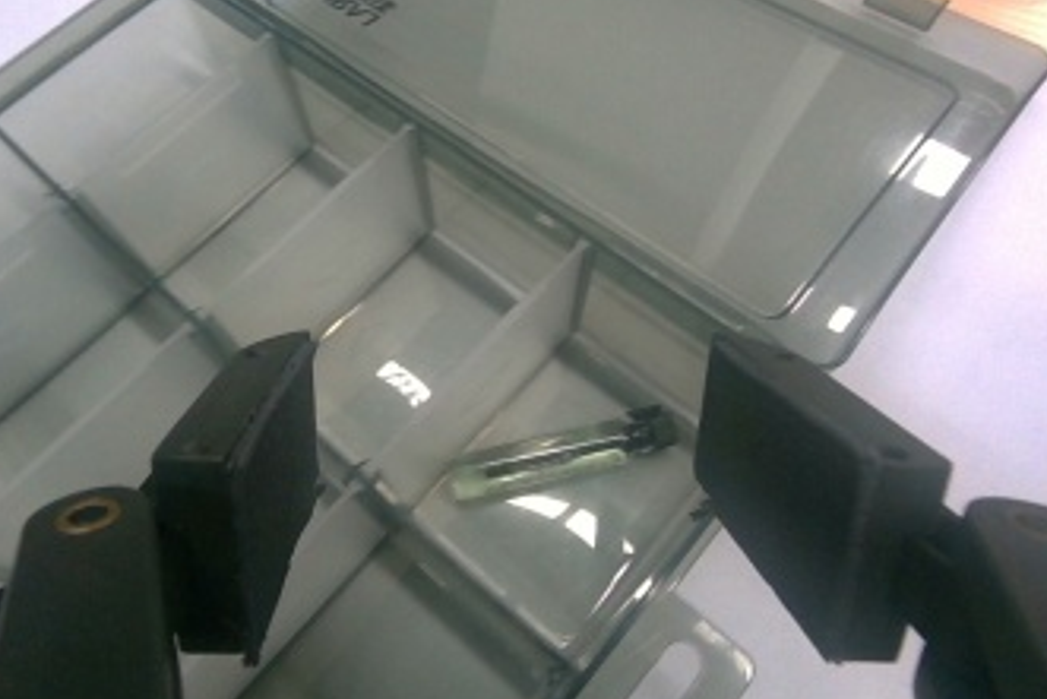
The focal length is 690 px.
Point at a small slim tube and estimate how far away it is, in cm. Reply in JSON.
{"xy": [558, 447], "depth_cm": 16.0}
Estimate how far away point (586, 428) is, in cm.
16.1
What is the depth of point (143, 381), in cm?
13.8
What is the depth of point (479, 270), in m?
0.183
